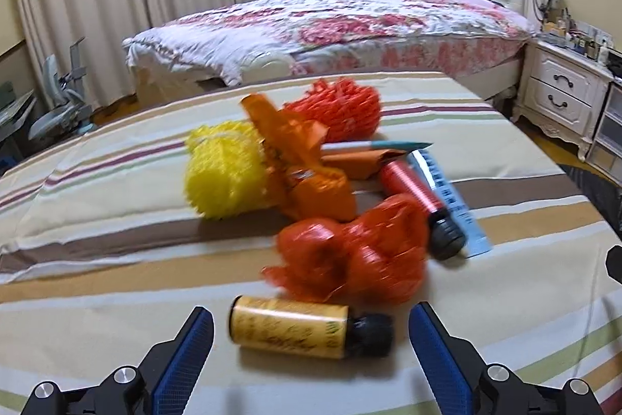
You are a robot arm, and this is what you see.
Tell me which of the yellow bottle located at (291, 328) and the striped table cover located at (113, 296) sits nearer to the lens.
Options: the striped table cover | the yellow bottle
the yellow bottle
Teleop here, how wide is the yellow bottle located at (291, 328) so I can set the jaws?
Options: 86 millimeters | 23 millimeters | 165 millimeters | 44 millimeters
23 millimeters
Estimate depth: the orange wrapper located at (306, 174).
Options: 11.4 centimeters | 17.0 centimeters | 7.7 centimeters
17.0 centimeters
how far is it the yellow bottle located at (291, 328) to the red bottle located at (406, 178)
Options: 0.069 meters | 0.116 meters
0.116 meters
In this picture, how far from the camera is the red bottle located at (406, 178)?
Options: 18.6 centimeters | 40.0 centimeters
18.6 centimeters
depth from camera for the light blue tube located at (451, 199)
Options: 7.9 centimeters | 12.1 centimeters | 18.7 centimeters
18.7 centimeters
